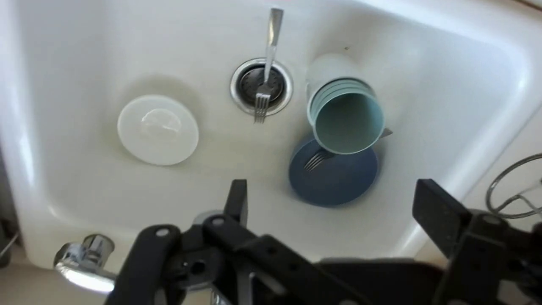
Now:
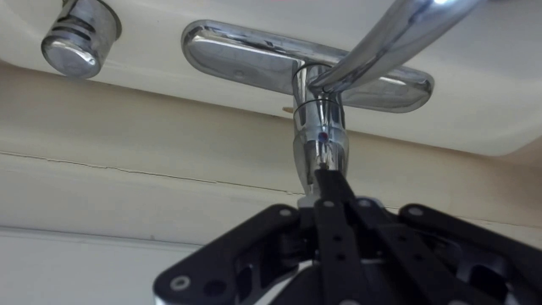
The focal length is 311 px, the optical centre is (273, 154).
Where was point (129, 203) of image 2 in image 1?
out of view
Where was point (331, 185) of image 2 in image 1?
on the gripper
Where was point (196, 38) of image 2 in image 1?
hidden
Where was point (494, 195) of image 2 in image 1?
out of view
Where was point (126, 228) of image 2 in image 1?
out of view
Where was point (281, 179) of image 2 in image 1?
out of view
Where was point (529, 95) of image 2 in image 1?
hidden
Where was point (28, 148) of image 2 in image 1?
out of view
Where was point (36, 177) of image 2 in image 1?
out of view
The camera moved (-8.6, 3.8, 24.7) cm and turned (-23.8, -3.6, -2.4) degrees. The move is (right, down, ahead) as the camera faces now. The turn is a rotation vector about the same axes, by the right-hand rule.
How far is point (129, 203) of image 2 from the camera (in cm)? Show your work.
Same point in image 1: out of view, so can't triangulate
Estimated depth ~ 32.0 cm
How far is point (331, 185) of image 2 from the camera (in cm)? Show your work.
Same point in image 1: it moves with the camera, so can't triangulate
Estimated depth ~ 14.6 cm
